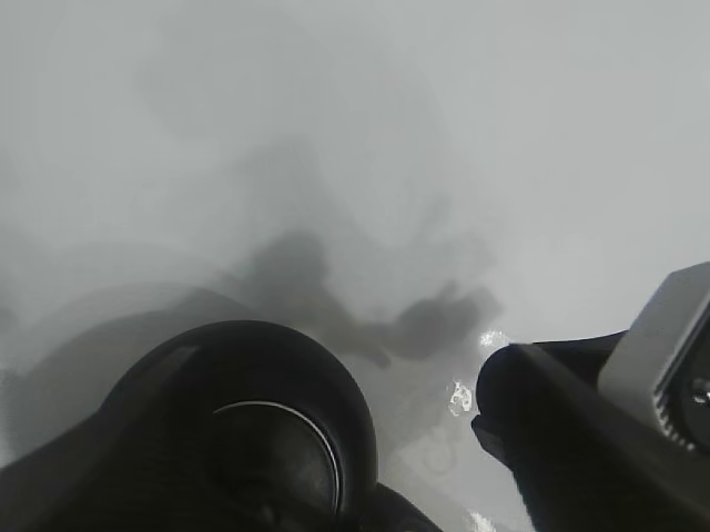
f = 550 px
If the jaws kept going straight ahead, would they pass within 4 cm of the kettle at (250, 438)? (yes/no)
no
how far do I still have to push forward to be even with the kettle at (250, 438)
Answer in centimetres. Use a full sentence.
The approach depth from the fingertips to the kettle at (250, 438) is about 9.2 cm.
